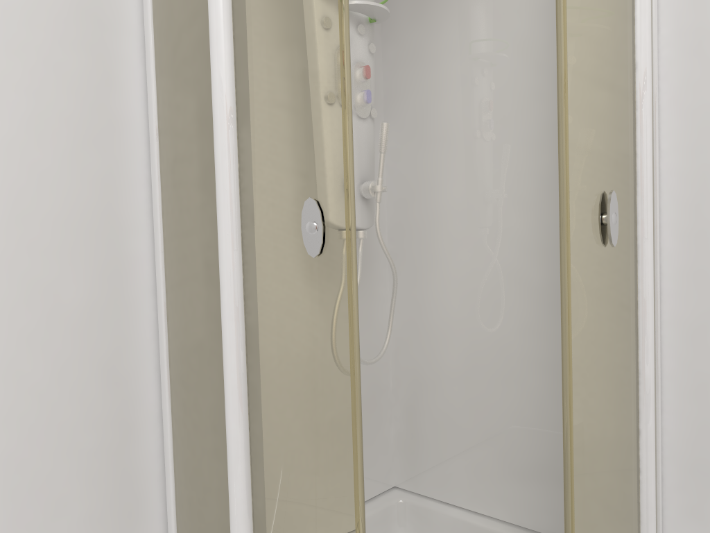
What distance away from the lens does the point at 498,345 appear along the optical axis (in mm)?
1814

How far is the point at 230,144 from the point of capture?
3.87 ft

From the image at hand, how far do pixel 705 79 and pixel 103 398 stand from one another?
156 centimetres

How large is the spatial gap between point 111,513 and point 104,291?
504 mm

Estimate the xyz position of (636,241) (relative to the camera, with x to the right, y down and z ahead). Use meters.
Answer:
(0.60, -0.05, 1.30)

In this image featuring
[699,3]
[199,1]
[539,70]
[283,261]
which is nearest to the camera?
[283,261]

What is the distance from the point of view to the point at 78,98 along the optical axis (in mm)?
1330

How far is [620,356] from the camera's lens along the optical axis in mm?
1253

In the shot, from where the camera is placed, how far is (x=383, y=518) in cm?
197

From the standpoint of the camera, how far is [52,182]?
1291mm

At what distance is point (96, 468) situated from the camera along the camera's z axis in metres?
1.37

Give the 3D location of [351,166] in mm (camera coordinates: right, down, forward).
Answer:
(-7, -178, 1099)

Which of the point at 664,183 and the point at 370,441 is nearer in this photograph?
the point at 664,183

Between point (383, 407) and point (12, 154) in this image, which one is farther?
point (383, 407)

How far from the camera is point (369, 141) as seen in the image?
1711mm

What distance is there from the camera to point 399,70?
200 centimetres

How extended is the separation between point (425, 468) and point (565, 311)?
1062 millimetres

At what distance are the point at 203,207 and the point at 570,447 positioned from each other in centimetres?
86

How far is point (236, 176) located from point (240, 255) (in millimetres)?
151

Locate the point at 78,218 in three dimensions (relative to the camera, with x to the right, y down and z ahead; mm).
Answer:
(-600, -103, 1332)

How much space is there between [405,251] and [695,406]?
934mm

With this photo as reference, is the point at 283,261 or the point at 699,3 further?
the point at 699,3

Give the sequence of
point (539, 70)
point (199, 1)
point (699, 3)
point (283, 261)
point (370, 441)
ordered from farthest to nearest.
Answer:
point (370, 441), point (539, 70), point (699, 3), point (199, 1), point (283, 261)
